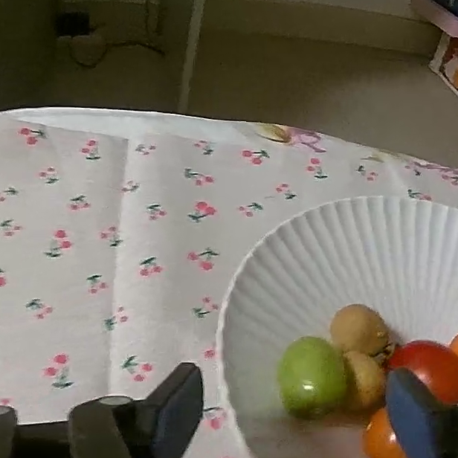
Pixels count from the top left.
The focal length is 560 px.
What's the straight distance from the green fruit at pixel (313,384) over to the cherry-print cloth at pixel (41,263)? Report lengths in millimetres.
Answer: around 159 millimetres
Which is the more distant of the green fruit at pixel (313,384) and the cherry-print cloth at pixel (41,263)?
Answer: the cherry-print cloth
Distance of the white ribbed plate from the lens? Report lengths in millimetres.
Answer: around 295 millimetres
teleop here, will the green fruit at pixel (313,384) fit between the pads at 10 millimetres open? Return a boolean.
Answer: false
